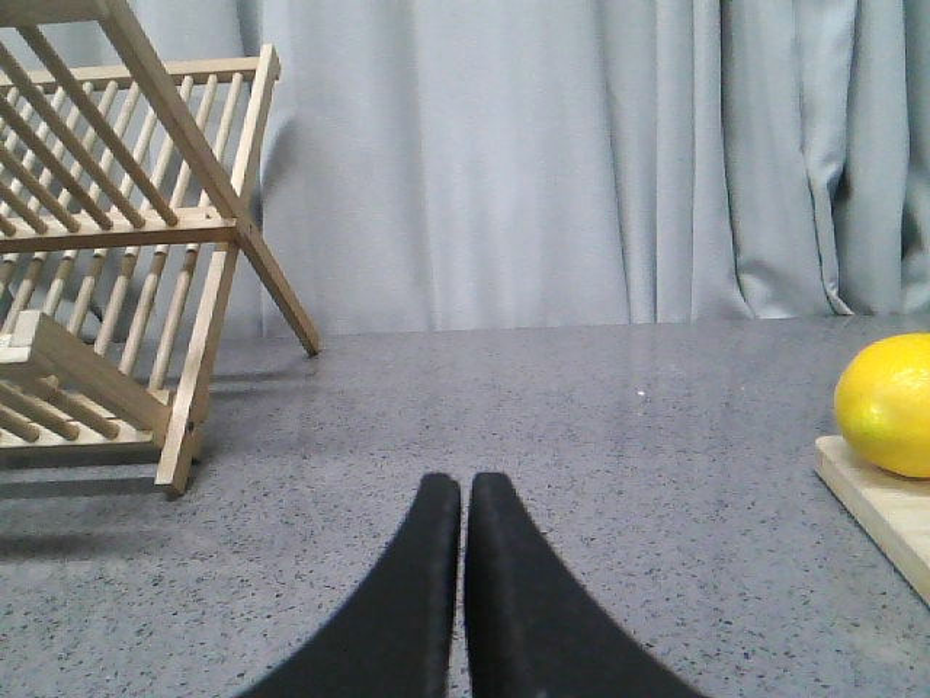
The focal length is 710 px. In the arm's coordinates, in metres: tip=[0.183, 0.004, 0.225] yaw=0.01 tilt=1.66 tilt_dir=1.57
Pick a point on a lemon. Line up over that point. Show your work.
Lemon: pixel (882, 388)
Spot straight below the gripper: below the image
Error right in the image ≈ 0.186 m
Error up in the image ≈ 0.194 m
Image right, in the arm's axes = (cos(yaw), sin(yaw)) = (cos(0.01), sin(0.01)) = (1.000, 0.010)
Image up, in the arm's axes = (-sin(yaw), cos(yaw)) = (-0.010, 1.000)
Move = error right × image right + error up × image up = 0.186 × (1.000, 0.010) + 0.194 × (-0.010, 1.000) = (0.184, 0.196) m
New position = tip + move = (0.183, 0.004) + (0.184, 0.196) = (0.367, 0.200) m
Distance to move = √(0.184² + 0.196²) = 0.269 m
Lined up to begin with (within 0.02 m)? 0.269 ≥ 0.02, so no
